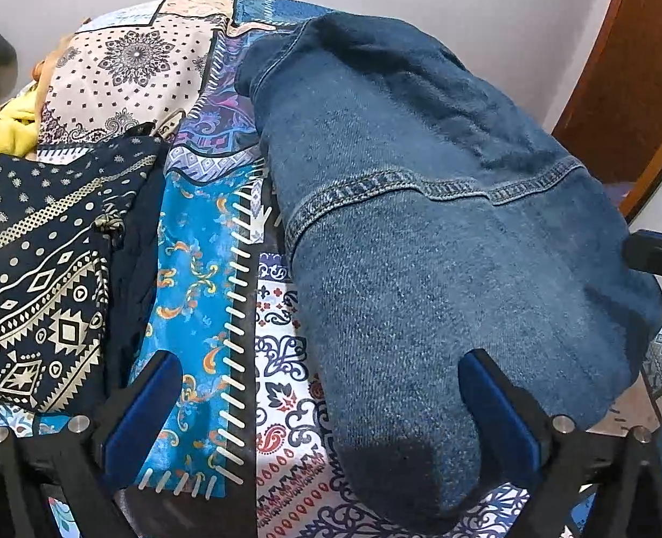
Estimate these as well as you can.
* **viewer distance to the blue denim garment at pixel (432, 247) (centimeters):** 13.2
* **distance from camera to the folded navy patterned cloth at pixel (33, 285) (centimeters):** 16.1
* **point (320, 55) vs point (493, 47) closest:** point (320, 55)
* **point (321, 516) range from camera (centimeters):** 11.7
* **point (141, 389) depth (centimeters):** 7.7
* **nearer item, point (216, 282) vs point (230, 521):** point (230, 521)
* **est. distance the blue denim garment at pixel (432, 247) to the folded navy patterned cloth at pixel (33, 285) (centimeters):** 25.1
* **point (478, 371) depth (centimeters):** 9.1
